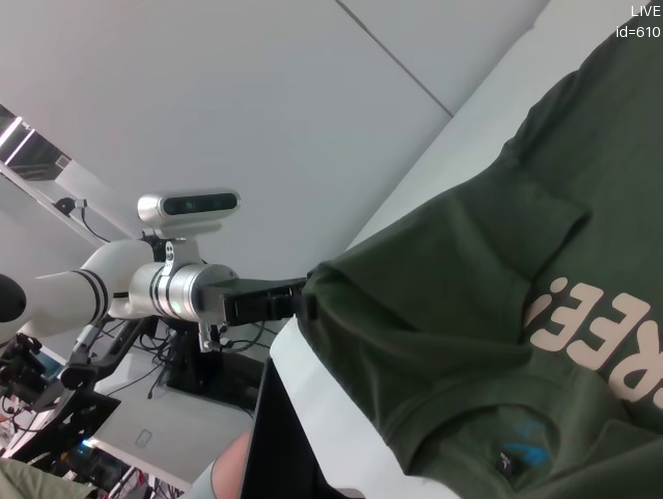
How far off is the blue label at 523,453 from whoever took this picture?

I'd estimate 361 millimeters.

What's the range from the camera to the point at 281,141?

The depth is 908 millimeters.

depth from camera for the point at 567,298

I'd say 432 millimeters.

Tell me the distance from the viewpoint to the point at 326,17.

Roughly 892 millimeters.

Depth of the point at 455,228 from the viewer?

Somewhere near 478 millimeters.

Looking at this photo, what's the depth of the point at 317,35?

Its depth is about 894 millimeters.

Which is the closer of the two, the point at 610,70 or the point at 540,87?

Closer: the point at 610,70

